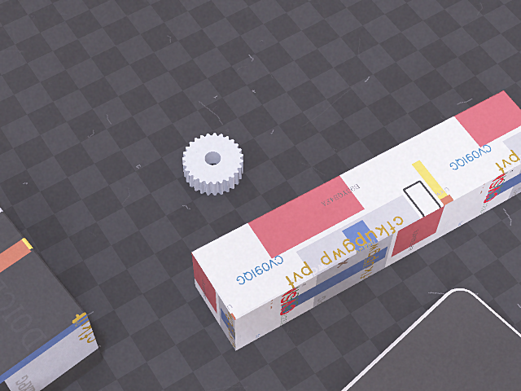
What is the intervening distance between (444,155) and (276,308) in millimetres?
125

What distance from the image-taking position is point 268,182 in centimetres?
57.7

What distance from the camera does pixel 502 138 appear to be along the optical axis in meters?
0.54

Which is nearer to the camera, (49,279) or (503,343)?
(49,279)

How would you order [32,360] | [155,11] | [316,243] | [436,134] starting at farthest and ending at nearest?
[155,11] > [436,134] > [316,243] > [32,360]

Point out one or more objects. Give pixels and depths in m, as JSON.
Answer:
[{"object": "gear", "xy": [207, 155], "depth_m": 0.575}]

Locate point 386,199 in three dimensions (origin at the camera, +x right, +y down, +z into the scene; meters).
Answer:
(0.066, 0.002, 0.524)

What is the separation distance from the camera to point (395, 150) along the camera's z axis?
539mm

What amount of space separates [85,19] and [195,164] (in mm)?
141

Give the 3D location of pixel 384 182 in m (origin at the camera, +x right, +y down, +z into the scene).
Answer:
(0.066, -0.007, 0.529)

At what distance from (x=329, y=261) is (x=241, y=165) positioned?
0.10 meters

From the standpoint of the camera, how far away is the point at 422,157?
537mm

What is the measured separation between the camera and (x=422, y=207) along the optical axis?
0.52m

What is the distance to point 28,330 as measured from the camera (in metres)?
0.46

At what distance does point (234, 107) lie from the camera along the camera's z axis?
604mm

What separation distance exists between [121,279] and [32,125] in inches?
4.66

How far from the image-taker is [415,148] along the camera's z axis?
54.0cm

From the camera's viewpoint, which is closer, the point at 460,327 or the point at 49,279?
the point at 49,279
